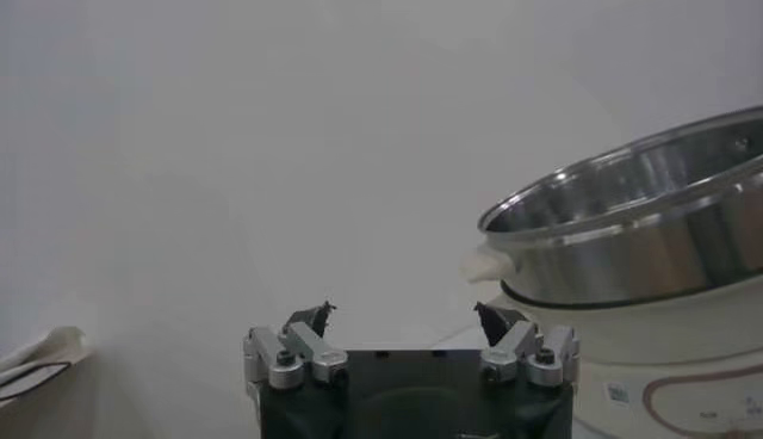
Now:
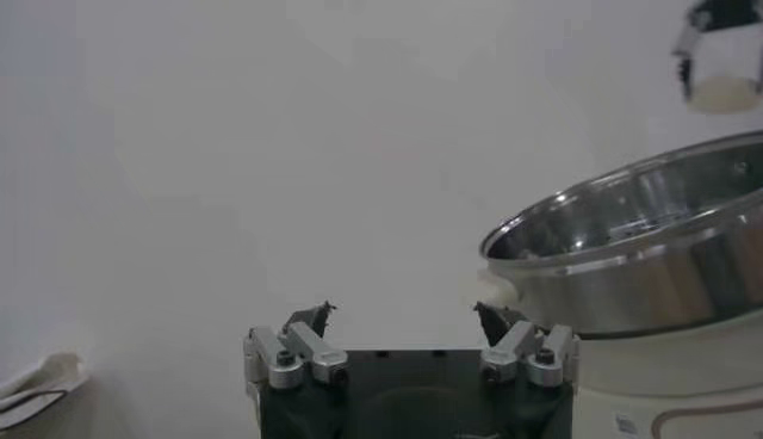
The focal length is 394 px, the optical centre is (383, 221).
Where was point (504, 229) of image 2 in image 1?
[504, 206]
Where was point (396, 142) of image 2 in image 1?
[397, 121]
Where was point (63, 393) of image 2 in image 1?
[67, 364]
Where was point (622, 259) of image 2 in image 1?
[618, 228]
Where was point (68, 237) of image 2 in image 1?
[70, 213]
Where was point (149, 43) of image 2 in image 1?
[149, 18]
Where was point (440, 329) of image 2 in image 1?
[439, 309]
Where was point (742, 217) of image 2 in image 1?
[737, 186]
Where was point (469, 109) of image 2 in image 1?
[470, 88]
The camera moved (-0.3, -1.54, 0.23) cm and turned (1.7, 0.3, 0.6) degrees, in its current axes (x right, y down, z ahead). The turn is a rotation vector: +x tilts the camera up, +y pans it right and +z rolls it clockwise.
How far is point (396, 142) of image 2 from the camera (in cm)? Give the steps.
In image 1: (397, 121)
Lens distortion: small
Corrected for the turn = (397, 121) rotated by (-1.7, -0.3, -0.6) degrees = (394, 133)
Parallax in y = 133 - 142 = -9 px, too small to triangulate
Depth ≈ 65.5 cm
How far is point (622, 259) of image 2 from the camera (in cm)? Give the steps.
In image 1: (618, 228)
Lens distortion: small
Corrected for the turn = (618, 228) rotated by (-1.7, -0.3, -0.6) degrees = (616, 237)
Parallax in y = 237 - 259 = -22 px
Pixels from centre = 237 - 221 = 16 px
Depth = (focal length × move down - pixels from centre × move ahead) / parallax = (394 × (-1.54) - 16 × 0.23) / (-22) = (-606.76 - 3.68) / (-22) = -610.44 / (-22) = 27.7 cm
